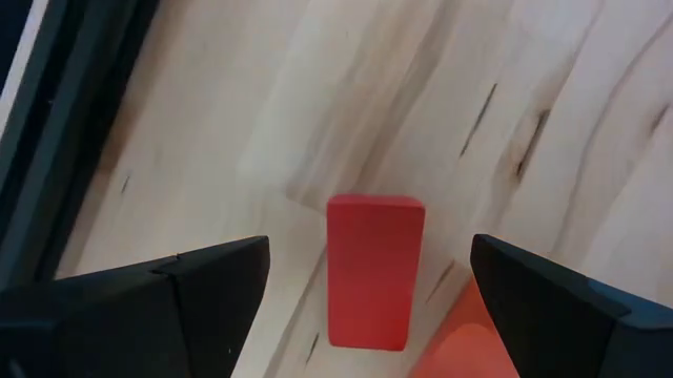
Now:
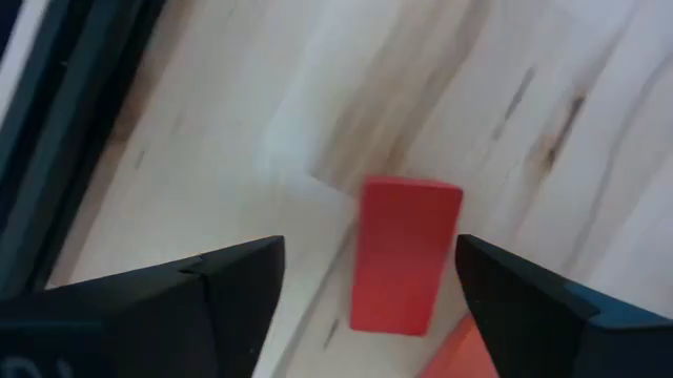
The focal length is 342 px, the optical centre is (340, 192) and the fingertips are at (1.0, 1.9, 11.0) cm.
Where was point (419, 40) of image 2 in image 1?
[383, 61]
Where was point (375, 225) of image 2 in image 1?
[344, 243]
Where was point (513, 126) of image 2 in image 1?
[479, 140]
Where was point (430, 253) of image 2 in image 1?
[402, 268]
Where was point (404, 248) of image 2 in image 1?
[372, 265]
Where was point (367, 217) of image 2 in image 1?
[334, 236]
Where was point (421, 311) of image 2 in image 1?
[398, 325]
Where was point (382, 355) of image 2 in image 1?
[363, 370]
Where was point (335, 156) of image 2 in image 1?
[308, 177]
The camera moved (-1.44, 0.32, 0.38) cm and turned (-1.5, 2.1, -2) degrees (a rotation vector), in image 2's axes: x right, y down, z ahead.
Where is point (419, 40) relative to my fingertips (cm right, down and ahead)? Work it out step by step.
Match in image 1: (383, 61)
Lens distortion: small
With the camera's turn undone = (383, 61) rotated by (1.5, -2.1, 2) degrees = (375, 53)
Parallax in x = 375 - 419 = -44 px
Pixels from centre = 375 - 340 = 35 px
Depth = (focal length * move right - pixels from centre * move ahead) / parallax = (342 * (-1.44) - 35 * 0.38) / (-44) = (-492.48 - 13.3) / (-44) = -505.78 / (-44) = 11.5 cm
Right of the camera = (x - centre x) * depth / focal length = (419 - 340) * 11.5 / 342 = 2.7 cm
Down from the camera = (y - centre y) * depth / focal length = (40 - 192) * 11.5 / 342 = -5.1 cm
From the fingertips = (right, down, depth) - fingertips = (2.7, -5.1, 11.5) - (1.0, 1.9, 11.0) = (1.7, -7.0, 0.5) cm
Would closing now pinch that exact spot? no
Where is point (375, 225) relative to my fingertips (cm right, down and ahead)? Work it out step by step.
Match in image 1: (344, 243)
Lens distortion: small
With the camera's turn undone = (344, 243) rotated by (1.5, -2.1, 2) degrees = (330, 234)
Parallax in x = 330 - 375 = -45 px
Pixels from centre = 330 - 340 = -10 px
Depth = (focal length * move right - pixels from centre * move ahead) / parallax = (342 * (-1.44) - (-10) * 0.38) / (-45) = (-492.48 - (-3.8)) / (-45) = -488.68 / (-45) = 10.9 cm
Right of the camera = (x - centre x) * depth / focal length = (375 - 340) * 10.9 / 342 = 1.1 cm
Down from the camera = (y - centre y) * depth / focal length = (225 - 192) * 10.9 / 342 = 1.1 cm
From the fingertips = (right, down, depth) - fingertips = (1.1, 1.1, 10.9) - (1.0, 1.9, 11.0) = (0.1, -0.8, -0.1) cm
Would closing now pinch that exact spot? yes
